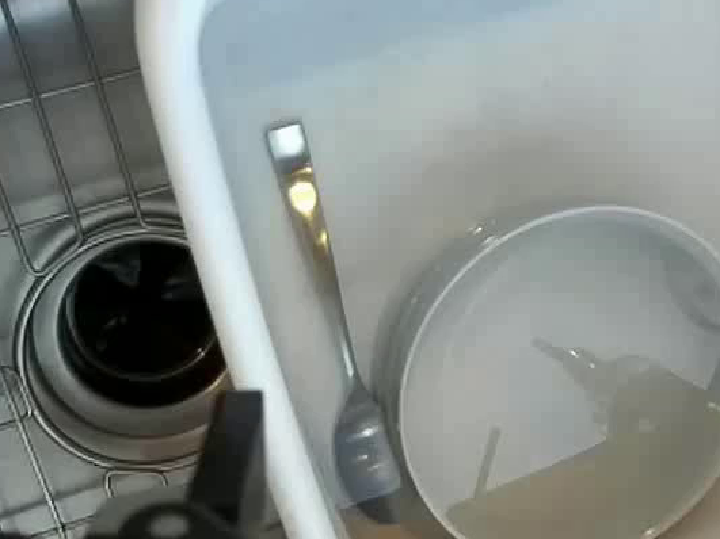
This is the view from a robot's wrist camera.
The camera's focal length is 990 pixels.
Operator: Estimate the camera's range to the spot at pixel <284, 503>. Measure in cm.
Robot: The spot at pixel <284, 503> sits about 31.0 cm away.
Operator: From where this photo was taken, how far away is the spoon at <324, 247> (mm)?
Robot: Maybe 457 mm.
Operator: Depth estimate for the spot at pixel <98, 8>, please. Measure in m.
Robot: About 0.432 m from the camera.
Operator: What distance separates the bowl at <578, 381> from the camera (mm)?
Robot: 483 mm.
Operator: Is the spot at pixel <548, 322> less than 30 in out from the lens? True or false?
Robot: true
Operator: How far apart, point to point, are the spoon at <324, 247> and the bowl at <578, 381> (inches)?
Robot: Somewhere around 5.5 in.
